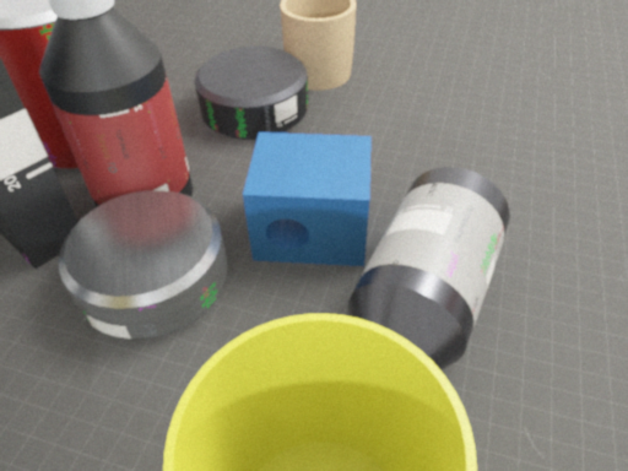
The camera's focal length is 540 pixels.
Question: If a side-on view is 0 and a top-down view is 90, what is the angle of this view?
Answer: 46°

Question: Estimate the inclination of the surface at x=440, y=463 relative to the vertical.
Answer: 3°

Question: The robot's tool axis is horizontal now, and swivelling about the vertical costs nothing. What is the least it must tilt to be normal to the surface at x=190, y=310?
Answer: 0°

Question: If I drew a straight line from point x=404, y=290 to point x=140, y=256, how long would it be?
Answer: 136 mm

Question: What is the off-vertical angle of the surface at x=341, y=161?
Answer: 90°

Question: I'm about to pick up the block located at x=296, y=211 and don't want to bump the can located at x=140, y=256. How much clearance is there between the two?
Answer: 15 mm

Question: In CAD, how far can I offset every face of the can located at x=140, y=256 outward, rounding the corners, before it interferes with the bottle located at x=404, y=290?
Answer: 74 mm

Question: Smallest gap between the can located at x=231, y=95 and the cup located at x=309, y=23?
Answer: 4 mm

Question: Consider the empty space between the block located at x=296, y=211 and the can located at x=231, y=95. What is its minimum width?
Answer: 61 mm

